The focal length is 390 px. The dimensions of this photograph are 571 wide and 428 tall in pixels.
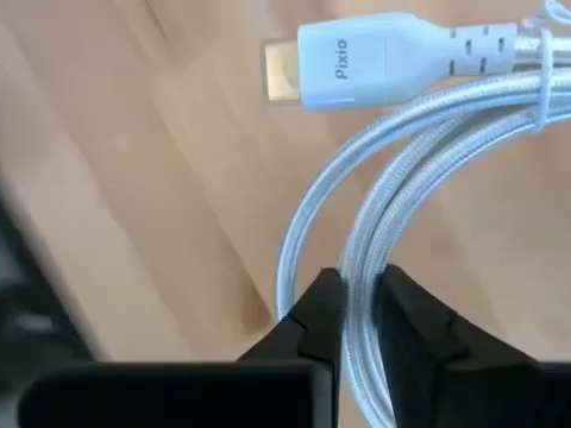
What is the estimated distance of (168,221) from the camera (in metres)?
0.180

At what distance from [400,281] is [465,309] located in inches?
3.76

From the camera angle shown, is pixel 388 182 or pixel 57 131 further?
pixel 57 131

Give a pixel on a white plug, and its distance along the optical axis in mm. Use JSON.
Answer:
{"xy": [376, 65], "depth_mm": 80}

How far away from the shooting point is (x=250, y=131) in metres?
0.170

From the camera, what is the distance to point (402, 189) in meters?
0.092

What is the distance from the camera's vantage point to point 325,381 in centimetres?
4.1

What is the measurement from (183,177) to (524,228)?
0.151m

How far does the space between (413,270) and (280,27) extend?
0.119 m

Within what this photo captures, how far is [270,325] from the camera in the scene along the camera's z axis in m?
0.178

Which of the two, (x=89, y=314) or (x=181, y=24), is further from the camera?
(x=89, y=314)

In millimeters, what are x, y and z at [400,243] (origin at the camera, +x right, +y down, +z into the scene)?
(51, 13, 165)

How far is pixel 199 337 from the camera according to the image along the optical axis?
0.184m

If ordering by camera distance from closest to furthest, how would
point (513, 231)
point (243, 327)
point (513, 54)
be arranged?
point (513, 54)
point (513, 231)
point (243, 327)

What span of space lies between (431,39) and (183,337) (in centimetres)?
16.3

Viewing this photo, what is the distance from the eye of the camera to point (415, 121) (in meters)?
0.086

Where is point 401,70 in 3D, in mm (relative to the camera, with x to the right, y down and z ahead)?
(24, -30, 79)

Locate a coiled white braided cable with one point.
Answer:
[435, 131]

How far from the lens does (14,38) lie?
0.181m
